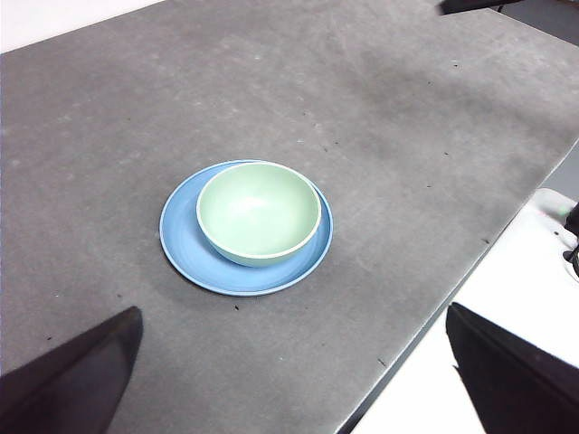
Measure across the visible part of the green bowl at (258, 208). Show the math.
Physical size: about 14.0 cm
Edge pixels: (211, 244), (307, 179)
Size in pixels = sqrt((307 - 211)^2 + (244 - 179)^2) = 116 px
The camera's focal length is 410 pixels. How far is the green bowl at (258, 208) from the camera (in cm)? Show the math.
Depth = focal length * physical size / size in pixels = 410 * 14.0 / 116 = 49.5 cm
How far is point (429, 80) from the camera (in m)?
0.745
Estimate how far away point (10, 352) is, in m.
0.394
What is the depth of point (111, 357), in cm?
10.4
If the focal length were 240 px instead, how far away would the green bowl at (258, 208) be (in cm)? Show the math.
Depth = focal length * physical size / size in pixels = 240 * 14.0 / 116 = 29.0 cm
